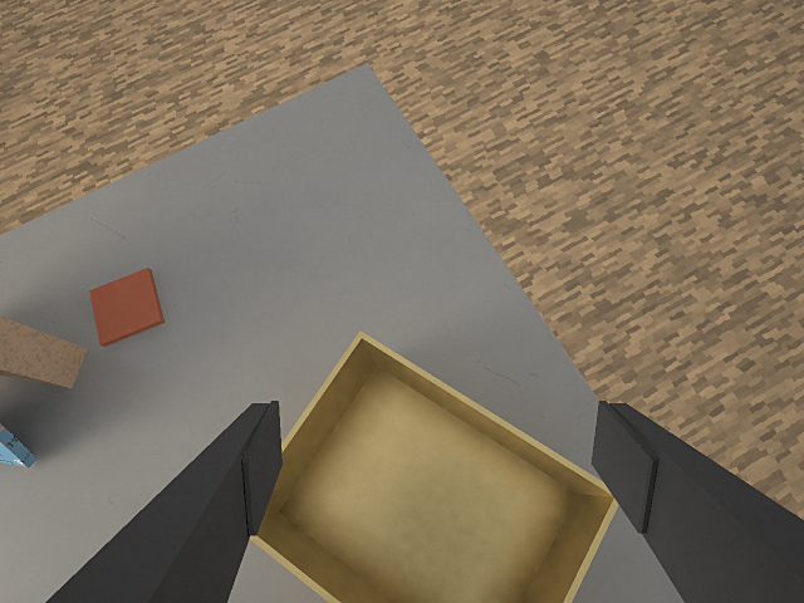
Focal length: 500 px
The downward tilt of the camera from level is 69°.
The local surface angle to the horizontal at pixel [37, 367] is 90°.
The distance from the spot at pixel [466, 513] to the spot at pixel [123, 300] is 33.7 cm.
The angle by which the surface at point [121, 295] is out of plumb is 90°.
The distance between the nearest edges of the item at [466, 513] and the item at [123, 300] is 17.5 cm.
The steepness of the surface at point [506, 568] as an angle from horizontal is 0°.
